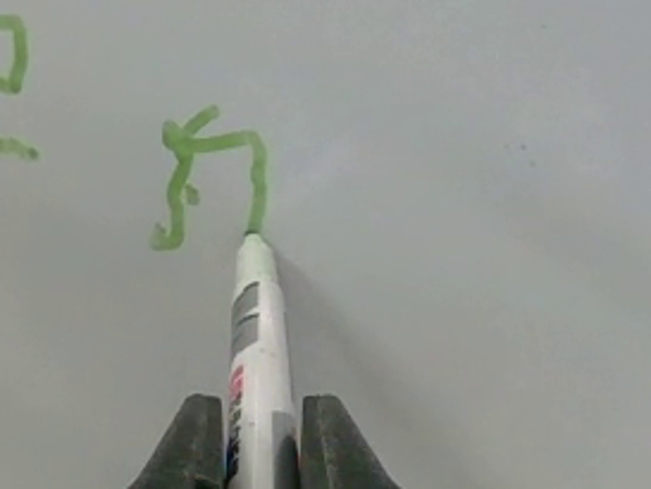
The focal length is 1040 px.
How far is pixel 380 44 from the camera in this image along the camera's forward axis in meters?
0.21

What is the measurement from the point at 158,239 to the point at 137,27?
45 mm

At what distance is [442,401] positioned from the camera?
232mm

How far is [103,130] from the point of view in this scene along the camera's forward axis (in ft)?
0.72

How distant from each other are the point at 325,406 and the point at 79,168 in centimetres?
10.7

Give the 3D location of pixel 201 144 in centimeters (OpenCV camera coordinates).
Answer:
(-2.6, -2.1, 21.8)

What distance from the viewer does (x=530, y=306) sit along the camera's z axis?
22.3 centimetres

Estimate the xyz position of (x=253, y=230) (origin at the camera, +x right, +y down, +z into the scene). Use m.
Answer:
(-0.016, -0.003, 0.223)

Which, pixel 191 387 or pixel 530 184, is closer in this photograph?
pixel 530 184

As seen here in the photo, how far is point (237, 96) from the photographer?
0.703 ft

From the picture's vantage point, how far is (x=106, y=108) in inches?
8.56

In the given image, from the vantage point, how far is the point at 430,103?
0.21 metres

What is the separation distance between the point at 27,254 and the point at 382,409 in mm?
87

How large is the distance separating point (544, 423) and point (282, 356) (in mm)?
86

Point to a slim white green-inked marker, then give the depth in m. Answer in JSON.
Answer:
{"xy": [251, 332], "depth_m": 0.175}

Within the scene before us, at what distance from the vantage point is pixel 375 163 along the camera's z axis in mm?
216
